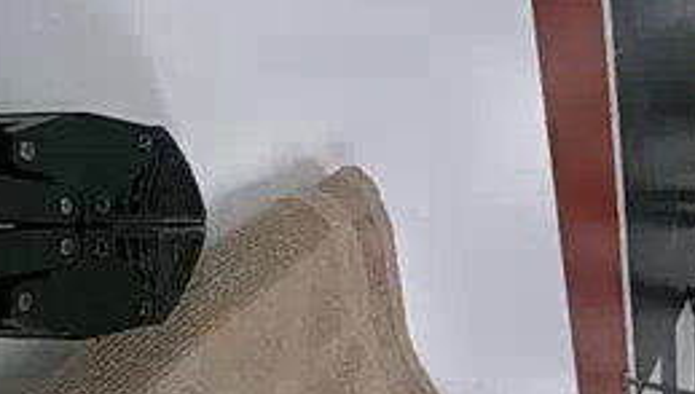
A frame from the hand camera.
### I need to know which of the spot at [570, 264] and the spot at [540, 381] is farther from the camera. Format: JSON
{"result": "spot at [570, 264]"}

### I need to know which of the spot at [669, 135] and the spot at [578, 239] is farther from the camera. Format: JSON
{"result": "spot at [669, 135]"}

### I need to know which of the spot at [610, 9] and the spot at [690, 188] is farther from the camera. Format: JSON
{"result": "spot at [690, 188]"}

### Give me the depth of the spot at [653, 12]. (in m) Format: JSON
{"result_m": 3.2}

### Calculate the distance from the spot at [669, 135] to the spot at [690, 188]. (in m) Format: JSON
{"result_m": 0.8}

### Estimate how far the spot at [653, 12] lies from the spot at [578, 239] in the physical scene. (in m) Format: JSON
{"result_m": 1.5}

